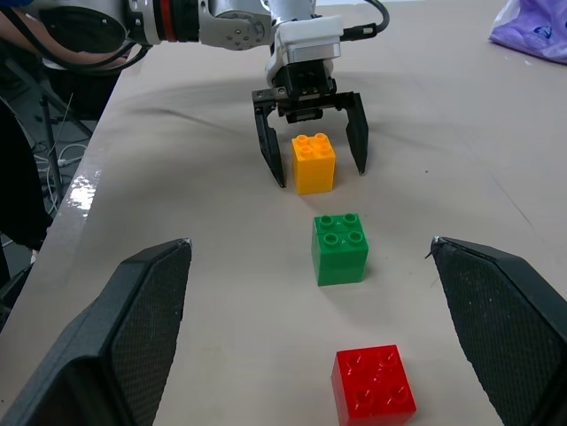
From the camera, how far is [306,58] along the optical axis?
0.892 ft

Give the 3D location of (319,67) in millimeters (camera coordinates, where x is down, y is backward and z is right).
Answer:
(-122, -292, 34)

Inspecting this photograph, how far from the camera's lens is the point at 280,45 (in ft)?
0.901

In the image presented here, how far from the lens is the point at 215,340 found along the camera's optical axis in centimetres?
20.5

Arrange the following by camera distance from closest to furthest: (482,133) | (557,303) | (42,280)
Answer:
(557,303)
(42,280)
(482,133)

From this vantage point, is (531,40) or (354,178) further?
(531,40)

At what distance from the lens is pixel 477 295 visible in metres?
0.081

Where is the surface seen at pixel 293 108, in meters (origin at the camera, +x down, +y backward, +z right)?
(-0.094, -0.318, 0.014)

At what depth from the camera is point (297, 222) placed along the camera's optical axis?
0.272 m

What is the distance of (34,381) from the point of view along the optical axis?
0.057 metres

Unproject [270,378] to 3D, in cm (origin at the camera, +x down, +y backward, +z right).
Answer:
(9.0, -18.9, -0.4)

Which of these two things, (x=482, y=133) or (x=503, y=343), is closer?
(x=503, y=343)

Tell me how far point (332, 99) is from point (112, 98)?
0.280m

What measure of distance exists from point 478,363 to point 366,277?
154 millimetres

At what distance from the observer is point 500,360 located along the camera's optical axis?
72mm

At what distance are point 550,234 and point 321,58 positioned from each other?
21.9 centimetres

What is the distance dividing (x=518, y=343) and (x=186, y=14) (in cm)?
33.7

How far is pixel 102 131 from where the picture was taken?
382 mm

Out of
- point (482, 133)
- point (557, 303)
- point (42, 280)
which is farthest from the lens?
point (482, 133)

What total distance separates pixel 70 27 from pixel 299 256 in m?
0.264

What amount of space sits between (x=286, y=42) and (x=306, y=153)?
3.33 inches

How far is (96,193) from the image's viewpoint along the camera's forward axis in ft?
1.021

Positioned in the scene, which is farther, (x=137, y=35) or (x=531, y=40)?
(x=531, y=40)
